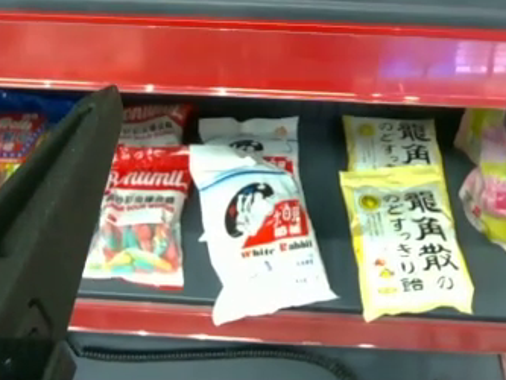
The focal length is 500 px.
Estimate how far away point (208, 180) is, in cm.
54.5
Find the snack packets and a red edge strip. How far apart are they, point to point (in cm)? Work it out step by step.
Snack packets: at (251, 227), depth ≈ 53.3 cm
Red edge strip: at (251, 44), depth ≈ 24.4 cm
Offset across the image ≈ 14.7 cm
Depth offset = 53.3 − 24.4 = 28.9 cm
Straight-line distance = √(offset across the image² + depth offset²) = √(14.7² + 28.9²) = 32.4 cm
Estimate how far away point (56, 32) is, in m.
0.25
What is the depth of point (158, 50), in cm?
24.9
